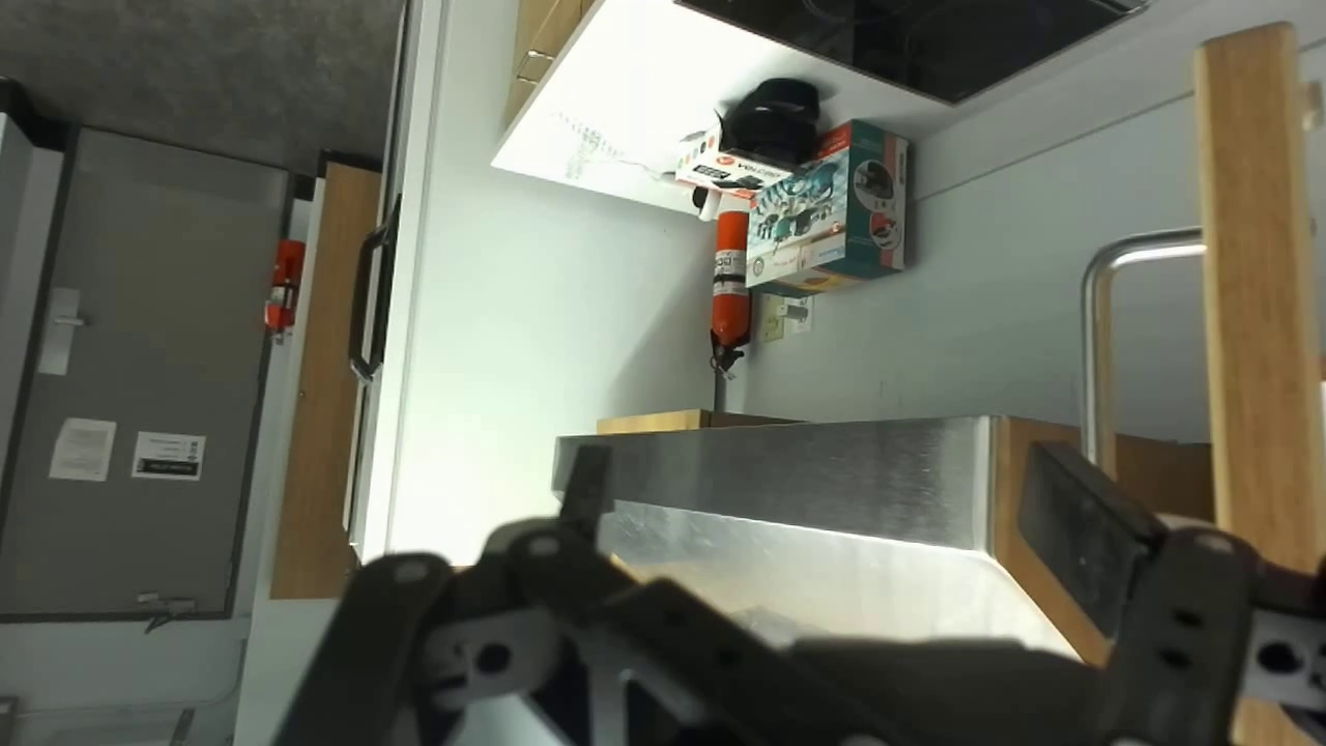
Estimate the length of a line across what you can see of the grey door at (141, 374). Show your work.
True span ≈ 241.8 cm
Edges: (108, 620), (173, 147)
Apparent span = √((173 - 108)² + (620 - 147)²) = 477 px
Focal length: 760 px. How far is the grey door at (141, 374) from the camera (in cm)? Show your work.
Distance from the camera = focal length · true span / apparent span = 760 · 241.8 / 477 = 385.3 cm
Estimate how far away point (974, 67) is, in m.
1.093
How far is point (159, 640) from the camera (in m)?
3.733
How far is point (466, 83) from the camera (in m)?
1.671
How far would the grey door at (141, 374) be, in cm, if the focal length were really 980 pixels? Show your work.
Distance from the camera = focal length · true span / apparent span = 980 · 241.8 / 477 = 496.8 cm
